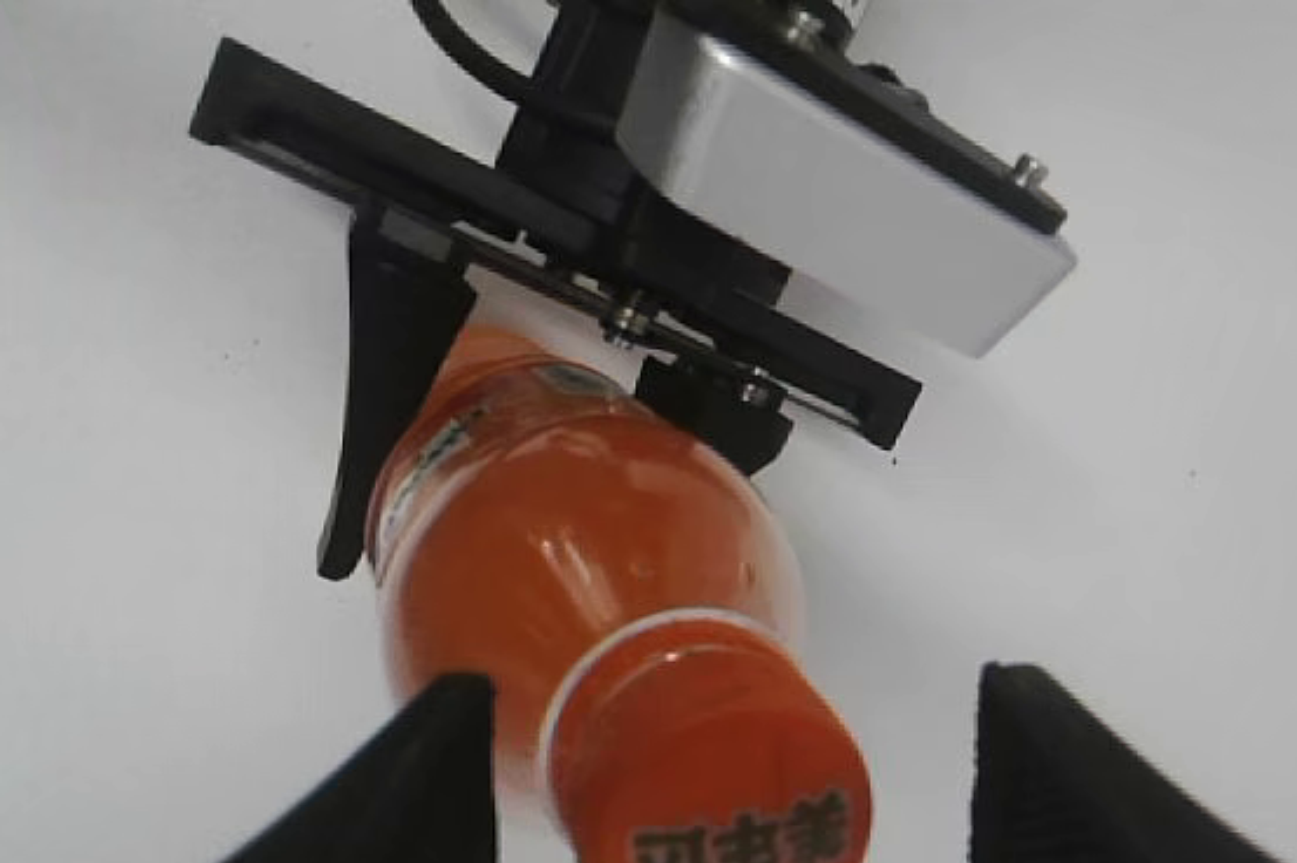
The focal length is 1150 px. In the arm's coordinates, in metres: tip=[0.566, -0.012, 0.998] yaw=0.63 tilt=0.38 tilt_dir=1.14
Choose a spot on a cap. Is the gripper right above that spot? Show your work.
Cap: pixel (730, 847)
Where the gripper would land: (744, 760)
Error right in the image ≈ -0.006 m
Error up in the image ≈ -0.003 m
Image right, in the arm's axes = (cos(yaw), sin(yaw)) = (cos(0.63), sin(0.63)) = (0.808, 0.589)
Image up, in the arm's axes = (-sin(yaw), cos(yaw)) = (-0.589, 0.808)
Move = error right × image right + error up × image up = -0.006 × (0.808, 0.589) + (-0.003) × (-0.589, 0.808) = (-0.003, -0.006) m
Goal = tip + move = (0.566, -0.012) + (-0.003, -0.006) = (0.563, -0.018) m
Distance to move = √((-0.003)² + (-0.006)²) = 0.007 m
Lined up (within 0.02 m)? 0.007 < 0.02, so yes
